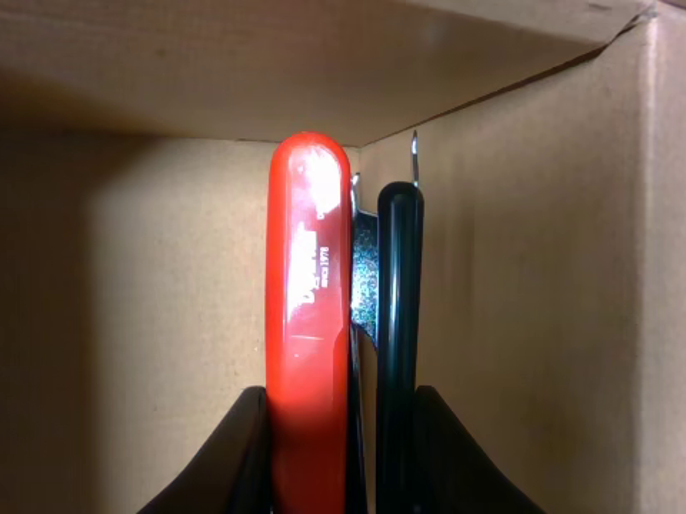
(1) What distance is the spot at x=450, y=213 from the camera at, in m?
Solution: 0.114 m.
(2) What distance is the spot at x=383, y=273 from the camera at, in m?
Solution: 0.083 m.
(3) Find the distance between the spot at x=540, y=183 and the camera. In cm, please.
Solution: 8.9 cm.
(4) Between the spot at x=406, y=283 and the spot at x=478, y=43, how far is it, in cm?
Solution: 4.0 cm.
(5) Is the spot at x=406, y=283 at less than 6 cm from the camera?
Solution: No.
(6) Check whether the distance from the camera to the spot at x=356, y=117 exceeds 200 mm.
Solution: No.
